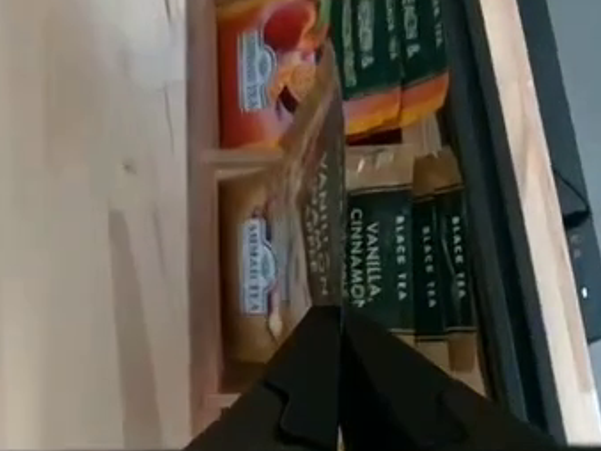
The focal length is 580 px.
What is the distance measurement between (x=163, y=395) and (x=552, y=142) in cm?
50.0

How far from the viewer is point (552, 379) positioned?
210 mm

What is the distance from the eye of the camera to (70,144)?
234 millimetres

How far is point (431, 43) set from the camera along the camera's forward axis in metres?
0.183

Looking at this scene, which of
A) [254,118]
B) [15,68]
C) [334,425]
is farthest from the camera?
[15,68]

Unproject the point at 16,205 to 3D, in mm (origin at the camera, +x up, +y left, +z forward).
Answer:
(8, 115, 228)

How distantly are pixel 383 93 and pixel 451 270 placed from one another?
0.203ft

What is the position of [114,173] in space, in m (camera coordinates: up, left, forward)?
(0.021, 0.076, 0.233)

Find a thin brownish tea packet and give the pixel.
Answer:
[318, 221]

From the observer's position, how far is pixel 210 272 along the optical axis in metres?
0.190

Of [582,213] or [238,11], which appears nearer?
[238,11]

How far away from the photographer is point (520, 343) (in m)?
0.215

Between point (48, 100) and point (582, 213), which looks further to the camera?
point (582, 213)

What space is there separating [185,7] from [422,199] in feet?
0.471

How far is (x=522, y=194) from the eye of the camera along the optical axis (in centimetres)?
23.8

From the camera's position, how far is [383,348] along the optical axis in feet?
0.278

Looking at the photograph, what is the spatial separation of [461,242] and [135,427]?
0.139m

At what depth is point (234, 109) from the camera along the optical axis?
0.695ft
